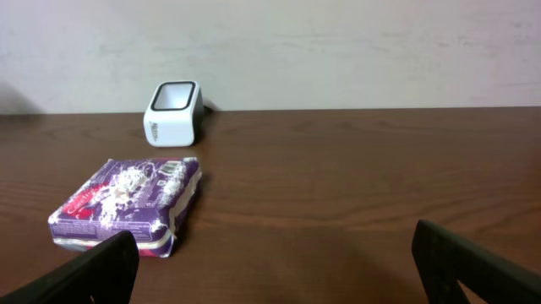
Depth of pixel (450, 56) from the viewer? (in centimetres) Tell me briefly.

Pixel (450, 56) sits 52.7 centimetres from the camera.

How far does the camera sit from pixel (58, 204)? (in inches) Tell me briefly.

The depth of pixel (58, 204) is 14.8 inches.

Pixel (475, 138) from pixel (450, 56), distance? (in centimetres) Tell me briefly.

The direct distance between pixel (475, 138) and pixel (450, 56) works out to 17.2 centimetres.

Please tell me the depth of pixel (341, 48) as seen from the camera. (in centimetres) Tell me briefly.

The z-distance from the camera to pixel (341, 48) is 53.7 centimetres.

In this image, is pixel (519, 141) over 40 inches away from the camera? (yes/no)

No

